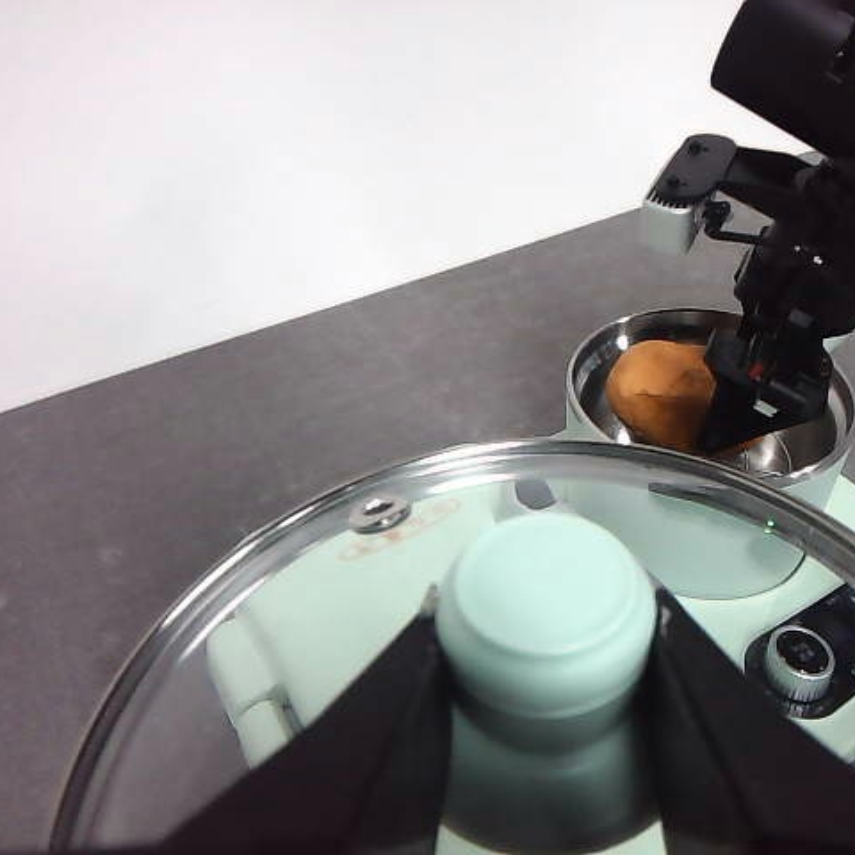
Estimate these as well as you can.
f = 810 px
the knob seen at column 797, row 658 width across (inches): 1.2
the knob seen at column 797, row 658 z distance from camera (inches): 15.6
